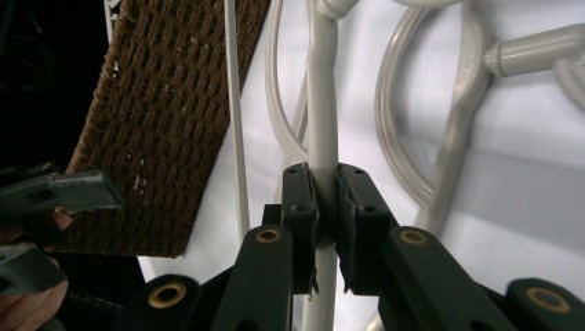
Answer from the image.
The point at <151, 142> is 68 millimeters above the work surface.
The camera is 126 millimeters above the work surface.
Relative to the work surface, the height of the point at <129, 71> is 103 millimeters.
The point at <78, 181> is 120 millimeters above the work surface.
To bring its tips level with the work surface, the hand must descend 52 millimeters.
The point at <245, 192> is 0 millimeters above the work surface.
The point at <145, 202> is 58 millimeters above the work surface.
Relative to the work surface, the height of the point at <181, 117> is 49 millimeters.
